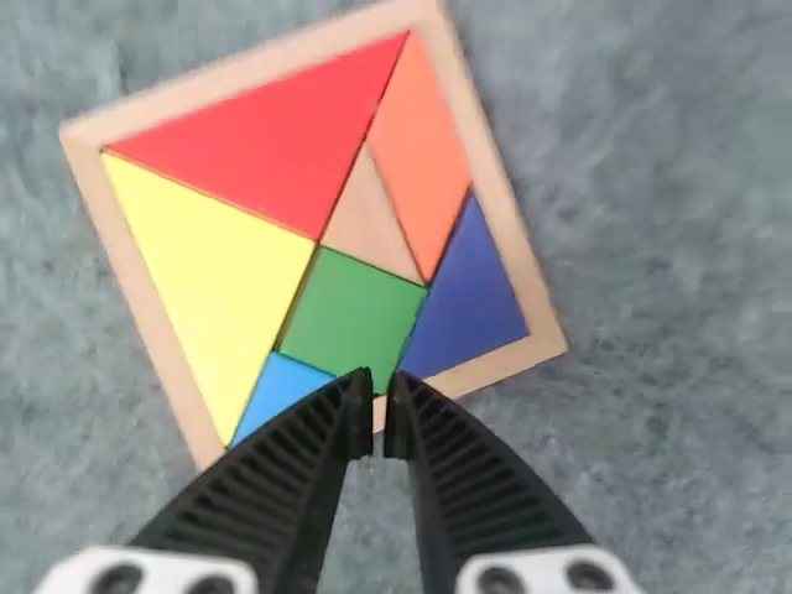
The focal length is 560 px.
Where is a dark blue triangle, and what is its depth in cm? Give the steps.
Pixel: (464, 303)
Edge pixels: (432, 281), (523, 319)
Size in pixels = sqrt((523 - 432)**2 + (319 - 281)**2) = 99 px
True size ~ 3.2 cm
Distance = focal length * true size / size in pixels = 560 * 3.2 / 99 = 18.1 cm
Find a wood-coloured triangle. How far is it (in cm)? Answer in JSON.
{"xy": [368, 228], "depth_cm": 17.3}
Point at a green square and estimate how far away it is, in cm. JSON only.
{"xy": [353, 316], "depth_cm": 17.4}
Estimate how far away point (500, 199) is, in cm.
17.7
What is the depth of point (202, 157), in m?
0.169
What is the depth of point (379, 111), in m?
0.174
